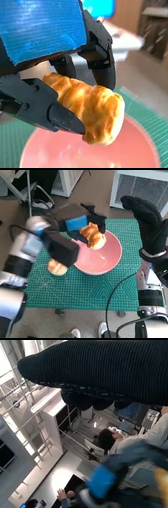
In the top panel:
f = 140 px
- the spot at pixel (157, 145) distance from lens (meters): 0.32
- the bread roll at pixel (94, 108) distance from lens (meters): 0.14
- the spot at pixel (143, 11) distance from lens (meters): 2.79
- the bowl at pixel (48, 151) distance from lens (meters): 0.24
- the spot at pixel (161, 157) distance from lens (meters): 0.29
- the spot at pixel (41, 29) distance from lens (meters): 0.06
